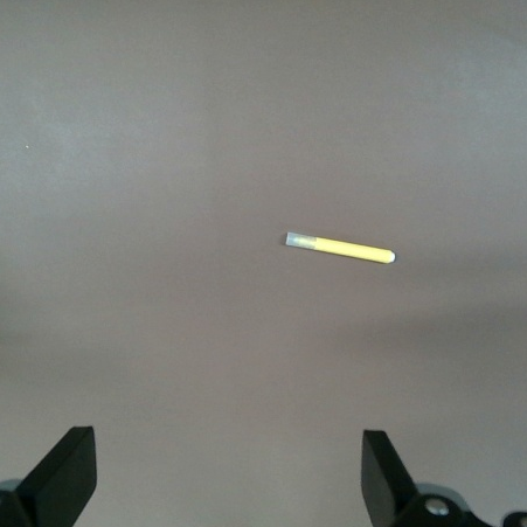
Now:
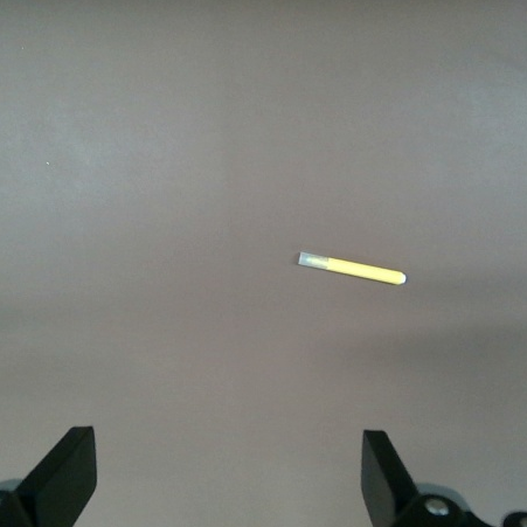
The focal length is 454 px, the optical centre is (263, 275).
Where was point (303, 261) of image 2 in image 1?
[290, 241]
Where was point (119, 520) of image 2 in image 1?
[113, 505]
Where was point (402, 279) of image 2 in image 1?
[391, 258]
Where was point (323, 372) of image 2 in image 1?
[313, 353]
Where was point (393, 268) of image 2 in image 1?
[382, 246]
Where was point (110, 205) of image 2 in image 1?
[92, 188]
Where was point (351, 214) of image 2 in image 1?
[338, 192]
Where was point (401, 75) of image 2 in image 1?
[387, 47]
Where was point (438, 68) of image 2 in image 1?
[425, 39]
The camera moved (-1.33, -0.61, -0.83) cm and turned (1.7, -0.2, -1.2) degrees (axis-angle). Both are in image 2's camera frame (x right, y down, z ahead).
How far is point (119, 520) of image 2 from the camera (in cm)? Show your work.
Match in image 1: (113, 505)
Lens distortion: small
Without the rotation = (113, 505) rotated by (-1.7, 0.2, 1.2) degrees = (107, 519)
Shift in x = 107 - 119 = -12 px
Pixels from centre = 107 - 263 = -156 px
Depth = (focal length * move right - pixels from centre * move ahead) / shift = (454 * (-1.33) - (-156) * (-0.83)) / (-12) = (-603.82 - 129.48) / (-12) = -733.3 / (-12) = 61.1 cm
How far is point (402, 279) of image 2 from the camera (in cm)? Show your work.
Match in image 1: (391, 258)
Lens distortion: small
Without the rotation = (391, 258) rotated by (-1.7, 0.2, 1.2) degrees = (393, 274)
Shift in x = 393 - 402 = -9 px, too small to triangulate
Estimated depth ≈ 55.4 cm
